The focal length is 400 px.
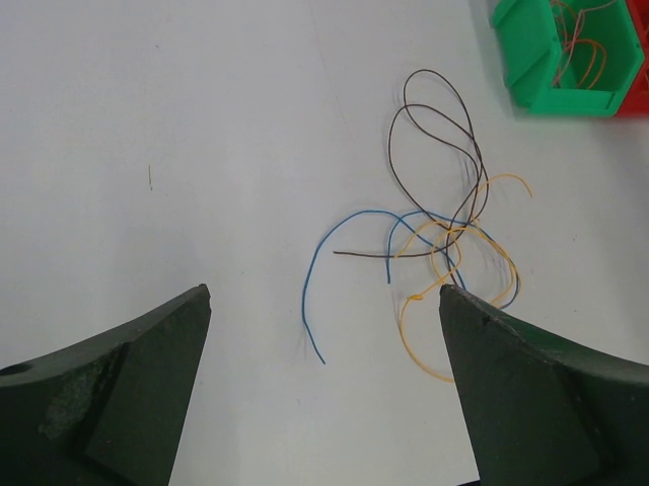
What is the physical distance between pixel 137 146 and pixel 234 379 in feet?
0.765

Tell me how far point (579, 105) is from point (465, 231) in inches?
8.61

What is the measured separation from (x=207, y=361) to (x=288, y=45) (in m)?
0.342

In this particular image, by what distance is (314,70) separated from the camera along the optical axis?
435 mm

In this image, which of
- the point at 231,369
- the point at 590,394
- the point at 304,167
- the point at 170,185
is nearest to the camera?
the point at 590,394

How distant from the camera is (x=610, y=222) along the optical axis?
0.474m

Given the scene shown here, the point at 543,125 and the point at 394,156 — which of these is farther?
the point at 543,125

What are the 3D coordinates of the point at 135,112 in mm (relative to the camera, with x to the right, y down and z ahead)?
(-185, -128, 378)

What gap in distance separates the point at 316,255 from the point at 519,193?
0.253 metres

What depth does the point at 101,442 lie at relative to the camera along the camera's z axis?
79 millimetres

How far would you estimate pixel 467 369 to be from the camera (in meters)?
0.121

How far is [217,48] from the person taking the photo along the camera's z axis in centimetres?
41.6

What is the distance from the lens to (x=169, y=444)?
0.112 meters

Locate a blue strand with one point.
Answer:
(309,272)

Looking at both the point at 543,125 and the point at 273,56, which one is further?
the point at 543,125

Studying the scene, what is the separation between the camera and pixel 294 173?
0.399m

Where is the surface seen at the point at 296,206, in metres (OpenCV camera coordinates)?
(-0.031, -0.040, 0.391)

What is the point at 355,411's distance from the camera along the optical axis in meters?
0.354
